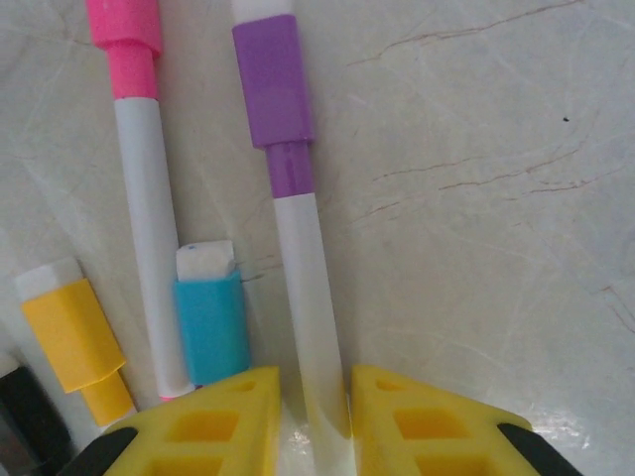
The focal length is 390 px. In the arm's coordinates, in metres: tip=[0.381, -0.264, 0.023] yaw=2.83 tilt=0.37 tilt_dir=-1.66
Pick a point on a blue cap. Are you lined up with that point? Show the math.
Blue cap: pixel (210, 306)
Going straight down, the gripper lands at: (315, 386)
Gap right in the image ≈ -0.021 m
Gap up in the image ≈ 0.020 m
Image right, in the arm's axes = (cos(yaw), sin(yaw)) = (cos(2.83), sin(2.83)) = (-0.952, 0.307)
Image up, in the arm's axes = (-sin(yaw), cos(yaw)) = (-0.307, -0.952)
Move = gap right * image right + gap up * image up = -0.021 * (-0.952, 0.307) + 0.020 * (-0.307, -0.952) = (0.014, -0.025) m
Target = tip + move = (0.381, -0.264) + (0.014, -0.025) = (0.395, -0.289) m
Distance to move = sqrt(0.014^2 + (-0.025)^2) = 0.029 m
Lined up (within 0.02 m)? 0.029 >= 0.02, so no
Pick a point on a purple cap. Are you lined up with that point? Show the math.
Purple cap: pixel (268, 44)
Going straight down, the gripper lands at: (315, 386)
Gap right in the image ≈ -0.007 m
Gap up in the image ≈ 0.074 m
Image right, in the arm's axes = (cos(yaw), sin(yaw)) = (cos(2.83), sin(2.83)) = (-0.952, 0.307)
Image up, in the arm's axes = (-sin(yaw), cos(yaw)) = (-0.307, -0.952)
Move = gap right * image right + gap up * image up = -0.007 * (-0.952, 0.307) + 0.074 * (-0.307, -0.952) = (-0.016, -0.073) m
Target = tip + move = (0.381, -0.264) + (-0.016, -0.073) = (0.365, -0.337) m
Distance to move = sqrt((-0.016)^2 + (-0.073)^2) = 0.075 m
Lined up (within 0.02 m)? 0.075 >= 0.02, so no
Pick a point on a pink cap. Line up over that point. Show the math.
Pink cap: pixel (124, 25)
Going straight down, the gripper lands at: (315, 386)
Gap right in the image ≈ -0.036 m
Gap up in the image ≈ 0.080 m
Image right, in the arm's axes = (cos(yaw), sin(yaw)) = (cos(2.83), sin(2.83)) = (-0.952, 0.307)
Image up, in the arm's axes = (-sin(yaw), cos(yaw)) = (-0.307, -0.952)
Move = gap right * image right + gap up * image up = -0.036 * (-0.952, 0.307) + 0.080 * (-0.307, -0.952) = (0.010, -0.087) m
Target = tip + move = (0.381, -0.264) + (0.010, -0.087) = (0.391, -0.351) m
Distance to move = sqrt(0.010^2 + (-0.087)^2) = 0.088 m
Lined up already (within 0.02 m)? 0.088 >= 0.02, so no
